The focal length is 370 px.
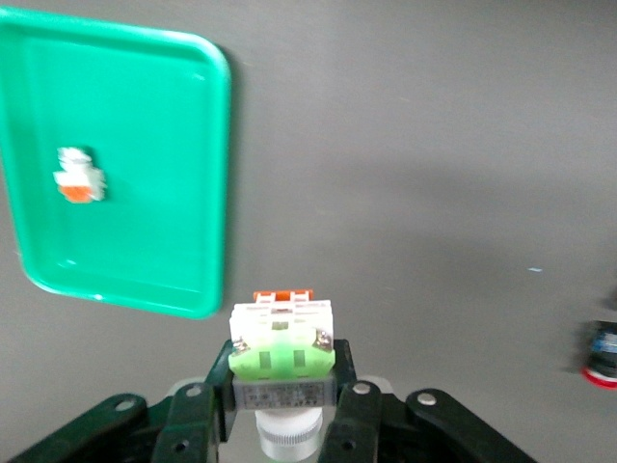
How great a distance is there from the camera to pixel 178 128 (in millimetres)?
424

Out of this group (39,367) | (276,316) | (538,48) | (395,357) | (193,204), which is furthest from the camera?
(39,367)

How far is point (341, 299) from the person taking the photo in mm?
482

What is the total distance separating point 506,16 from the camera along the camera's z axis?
0.347 meters

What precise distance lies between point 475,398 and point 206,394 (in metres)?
0.510

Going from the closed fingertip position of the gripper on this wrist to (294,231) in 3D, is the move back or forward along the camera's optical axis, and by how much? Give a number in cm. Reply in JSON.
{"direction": "forward", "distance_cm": 29.0}

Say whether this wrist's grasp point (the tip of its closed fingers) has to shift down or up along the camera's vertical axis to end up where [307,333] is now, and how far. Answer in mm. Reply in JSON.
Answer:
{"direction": "up", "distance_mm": 29}

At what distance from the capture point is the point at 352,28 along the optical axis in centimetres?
36.6

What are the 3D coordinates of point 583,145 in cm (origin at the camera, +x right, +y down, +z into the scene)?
(28.0, -9.3, 38.0)

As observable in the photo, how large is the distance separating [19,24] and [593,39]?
22.27 inches

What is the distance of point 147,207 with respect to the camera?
0.466 meters

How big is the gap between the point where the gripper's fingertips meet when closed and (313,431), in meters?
0.027

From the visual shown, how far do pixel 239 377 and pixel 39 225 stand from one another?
0.475m

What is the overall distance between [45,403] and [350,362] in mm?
715

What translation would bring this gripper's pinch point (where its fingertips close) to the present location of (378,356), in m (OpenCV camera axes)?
(0.102, 0.102, 0.344)

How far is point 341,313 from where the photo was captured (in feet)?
1.606

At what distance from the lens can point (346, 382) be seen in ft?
0.405

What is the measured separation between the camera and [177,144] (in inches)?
16.96

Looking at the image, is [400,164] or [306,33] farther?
[400,164]

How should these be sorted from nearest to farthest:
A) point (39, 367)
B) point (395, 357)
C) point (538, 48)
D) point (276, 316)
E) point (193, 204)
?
point (276, 316) → point (538, 48) → point (193, 204) → point (395, 357) → point (39, 367)

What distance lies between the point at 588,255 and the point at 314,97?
355 mm

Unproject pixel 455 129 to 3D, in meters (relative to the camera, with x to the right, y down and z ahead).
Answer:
(0.151, -0.111, 0.390)

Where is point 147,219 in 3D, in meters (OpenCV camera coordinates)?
(-0.207, -0.021, 0.472)

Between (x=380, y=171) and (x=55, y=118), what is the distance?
15.15 inches

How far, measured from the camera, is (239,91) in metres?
0.401

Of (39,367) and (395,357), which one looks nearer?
(395,357)
